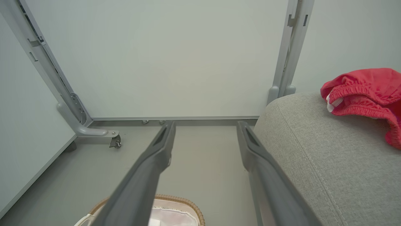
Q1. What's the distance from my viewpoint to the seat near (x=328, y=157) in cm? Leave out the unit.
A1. 22.7

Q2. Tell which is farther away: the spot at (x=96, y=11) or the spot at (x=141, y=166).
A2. spot at (x=96, y=11)

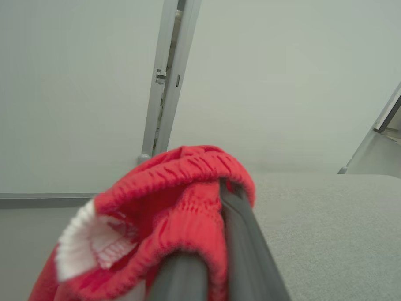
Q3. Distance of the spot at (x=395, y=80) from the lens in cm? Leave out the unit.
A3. 81.7

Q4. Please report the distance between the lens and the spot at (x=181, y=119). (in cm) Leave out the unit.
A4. 65.0

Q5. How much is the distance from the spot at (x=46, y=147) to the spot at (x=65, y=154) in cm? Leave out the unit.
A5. 4.6

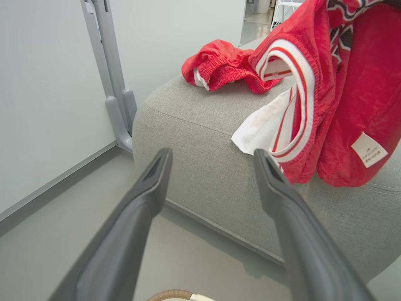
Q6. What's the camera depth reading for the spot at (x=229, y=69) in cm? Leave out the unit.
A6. 36.9

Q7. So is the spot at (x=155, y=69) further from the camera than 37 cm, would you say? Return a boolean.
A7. True

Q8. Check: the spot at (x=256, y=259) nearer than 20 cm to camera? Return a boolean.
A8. False

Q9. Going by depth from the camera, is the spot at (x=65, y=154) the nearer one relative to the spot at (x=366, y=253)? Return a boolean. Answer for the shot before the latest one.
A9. False

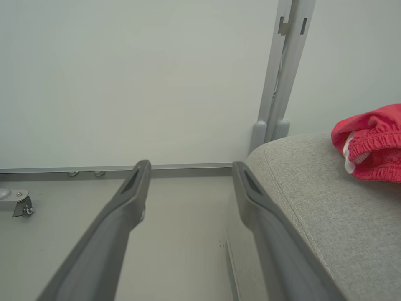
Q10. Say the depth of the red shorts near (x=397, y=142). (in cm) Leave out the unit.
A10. 19.8

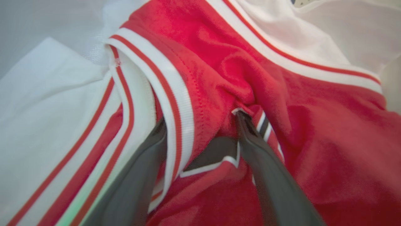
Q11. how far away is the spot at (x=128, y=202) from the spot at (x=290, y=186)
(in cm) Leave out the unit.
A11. 6.4

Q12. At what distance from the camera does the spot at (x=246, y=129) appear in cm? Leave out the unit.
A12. 9.2

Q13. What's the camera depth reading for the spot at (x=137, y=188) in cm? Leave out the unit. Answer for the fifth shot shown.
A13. 6.2

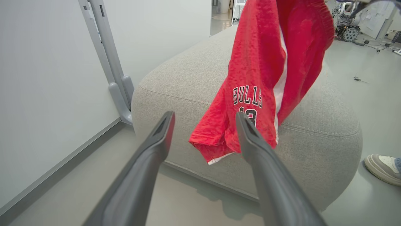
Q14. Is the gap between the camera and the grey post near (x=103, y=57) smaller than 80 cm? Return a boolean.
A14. True

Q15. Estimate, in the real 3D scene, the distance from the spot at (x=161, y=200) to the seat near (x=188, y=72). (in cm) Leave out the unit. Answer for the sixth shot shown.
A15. 38.0

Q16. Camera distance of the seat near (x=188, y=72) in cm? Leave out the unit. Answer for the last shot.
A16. 39.5

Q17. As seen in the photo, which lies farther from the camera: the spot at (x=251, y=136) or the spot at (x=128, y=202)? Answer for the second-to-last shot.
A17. spot at (x=251, y=136)

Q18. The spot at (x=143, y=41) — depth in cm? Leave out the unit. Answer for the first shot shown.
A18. 56.6

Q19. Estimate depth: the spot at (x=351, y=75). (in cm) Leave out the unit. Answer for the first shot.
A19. 24.5

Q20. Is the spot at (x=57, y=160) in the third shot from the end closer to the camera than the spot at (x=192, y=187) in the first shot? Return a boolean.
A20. False

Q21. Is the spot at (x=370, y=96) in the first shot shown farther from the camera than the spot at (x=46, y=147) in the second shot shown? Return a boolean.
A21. False

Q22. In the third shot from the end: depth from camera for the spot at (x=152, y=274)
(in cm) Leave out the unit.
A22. 46.2

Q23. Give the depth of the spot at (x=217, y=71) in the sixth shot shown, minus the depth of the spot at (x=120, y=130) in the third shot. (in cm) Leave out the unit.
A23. -29.3

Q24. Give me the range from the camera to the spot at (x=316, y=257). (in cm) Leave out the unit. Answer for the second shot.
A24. 30.1

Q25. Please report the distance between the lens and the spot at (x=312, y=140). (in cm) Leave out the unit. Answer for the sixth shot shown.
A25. 26.2

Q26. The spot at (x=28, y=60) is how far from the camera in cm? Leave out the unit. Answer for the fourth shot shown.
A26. 44.8

